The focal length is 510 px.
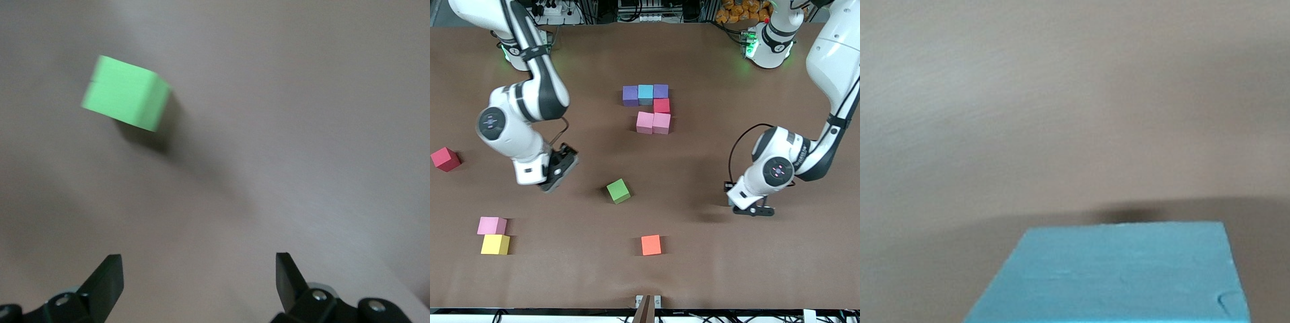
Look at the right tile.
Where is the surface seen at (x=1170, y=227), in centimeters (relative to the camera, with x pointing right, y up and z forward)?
(3.0, -2.0, 15.4)

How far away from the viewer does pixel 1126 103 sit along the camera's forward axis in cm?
19.3

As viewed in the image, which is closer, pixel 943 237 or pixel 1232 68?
pixel 1232 68

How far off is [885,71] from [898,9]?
0.91 inches

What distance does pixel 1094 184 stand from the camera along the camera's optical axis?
0.656 ft

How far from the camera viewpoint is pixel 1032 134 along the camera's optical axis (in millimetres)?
201

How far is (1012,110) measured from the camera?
0.661 feet

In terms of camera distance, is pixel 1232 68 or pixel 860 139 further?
pixel 860 139

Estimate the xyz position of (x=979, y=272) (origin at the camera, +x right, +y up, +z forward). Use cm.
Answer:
(-3.9, -4.6, 21.4)

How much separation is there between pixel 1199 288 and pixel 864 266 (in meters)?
0.161

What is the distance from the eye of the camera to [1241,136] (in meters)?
0.187

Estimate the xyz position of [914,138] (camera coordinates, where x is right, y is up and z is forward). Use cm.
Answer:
(-6.2, 0.8, 21.0)

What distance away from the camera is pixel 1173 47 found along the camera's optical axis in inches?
7.35

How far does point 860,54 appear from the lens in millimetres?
209

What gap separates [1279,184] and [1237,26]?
0.061 m

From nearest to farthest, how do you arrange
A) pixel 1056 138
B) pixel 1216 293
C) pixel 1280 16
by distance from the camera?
pixel 1216 293
pixel 1280 16
pixel 1056 138

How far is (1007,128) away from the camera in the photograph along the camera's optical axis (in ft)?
0.666

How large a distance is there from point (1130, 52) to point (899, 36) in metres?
0.087

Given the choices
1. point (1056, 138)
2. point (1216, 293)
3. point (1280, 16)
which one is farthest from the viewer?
point (1056, 138)

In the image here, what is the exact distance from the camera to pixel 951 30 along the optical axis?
20.1 centimetres

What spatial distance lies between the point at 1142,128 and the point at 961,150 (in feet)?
0.234

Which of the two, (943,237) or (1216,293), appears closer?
(1216,293)

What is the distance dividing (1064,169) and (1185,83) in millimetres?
57
